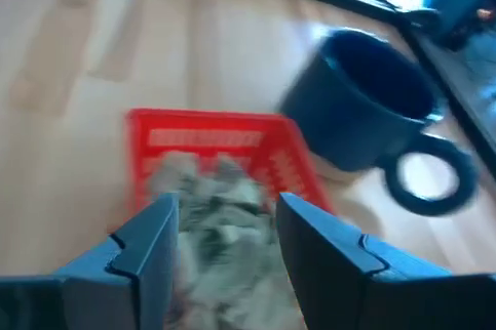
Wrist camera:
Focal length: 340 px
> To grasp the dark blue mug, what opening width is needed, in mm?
It measures about 89mm.
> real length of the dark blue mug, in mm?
144mm.
